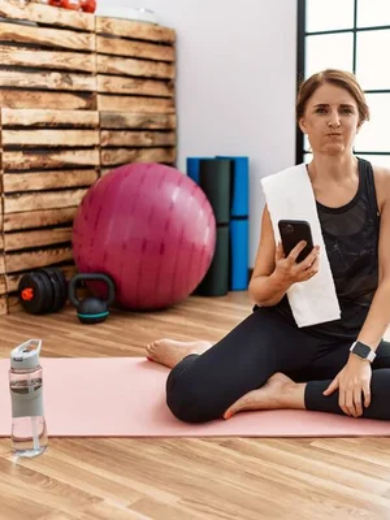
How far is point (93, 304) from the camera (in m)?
3.209
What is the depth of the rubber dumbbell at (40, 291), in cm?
335.5
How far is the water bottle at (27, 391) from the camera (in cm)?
181.1
